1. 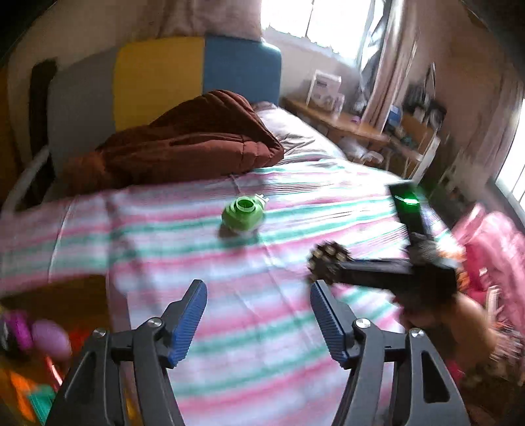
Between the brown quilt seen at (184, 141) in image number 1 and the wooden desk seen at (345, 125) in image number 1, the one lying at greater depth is the wooden desk.
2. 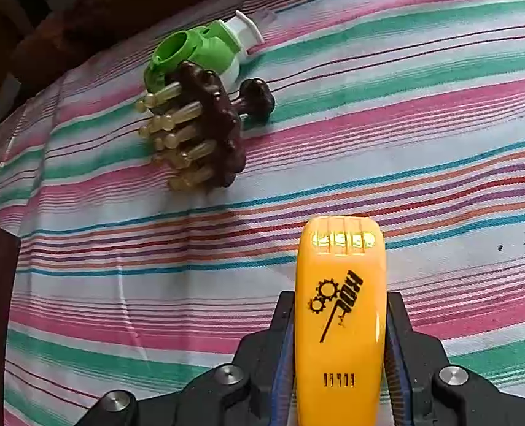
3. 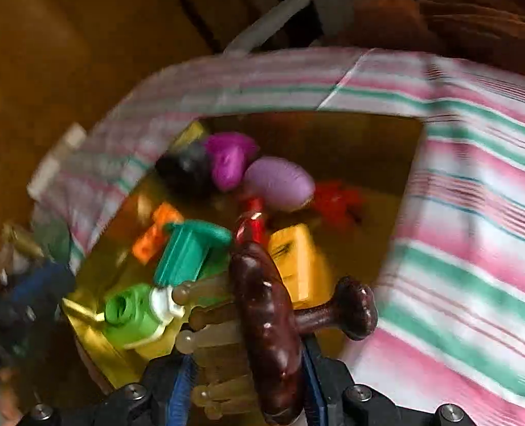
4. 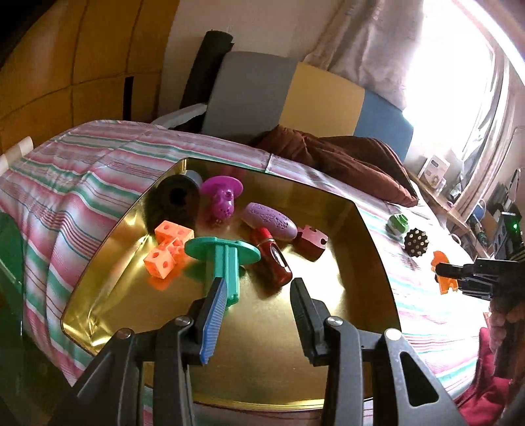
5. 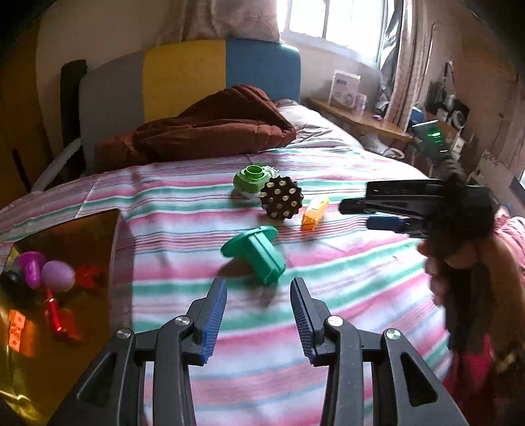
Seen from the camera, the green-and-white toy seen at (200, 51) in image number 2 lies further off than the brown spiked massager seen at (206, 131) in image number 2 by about 4 cm.
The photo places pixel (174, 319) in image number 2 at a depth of 17 cm.
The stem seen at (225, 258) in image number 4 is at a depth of 17 cm.
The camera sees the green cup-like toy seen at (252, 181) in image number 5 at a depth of 30 cm.
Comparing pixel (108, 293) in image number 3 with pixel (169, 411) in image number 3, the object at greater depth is pixel (108, 293) in image number 3.
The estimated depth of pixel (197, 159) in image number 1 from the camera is 35 cm.
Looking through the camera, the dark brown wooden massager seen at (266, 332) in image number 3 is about 8 cm away.
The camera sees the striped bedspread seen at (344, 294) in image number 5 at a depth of 22 cm.
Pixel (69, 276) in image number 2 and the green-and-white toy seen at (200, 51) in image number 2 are 16 cm apart.
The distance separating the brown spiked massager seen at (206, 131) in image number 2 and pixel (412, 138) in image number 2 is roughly 9 cm.
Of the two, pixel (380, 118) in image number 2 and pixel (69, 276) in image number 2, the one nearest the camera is pixel (380, 118) in image number 2.
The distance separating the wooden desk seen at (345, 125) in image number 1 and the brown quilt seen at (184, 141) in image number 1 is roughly 86 cm.
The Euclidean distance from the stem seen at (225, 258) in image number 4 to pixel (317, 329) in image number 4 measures 12 cm.
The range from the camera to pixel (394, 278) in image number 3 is 20 cm.
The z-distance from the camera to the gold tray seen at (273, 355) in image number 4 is 16 cm.
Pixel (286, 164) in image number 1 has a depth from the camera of 48 cm.
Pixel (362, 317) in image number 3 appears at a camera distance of 10 cm.
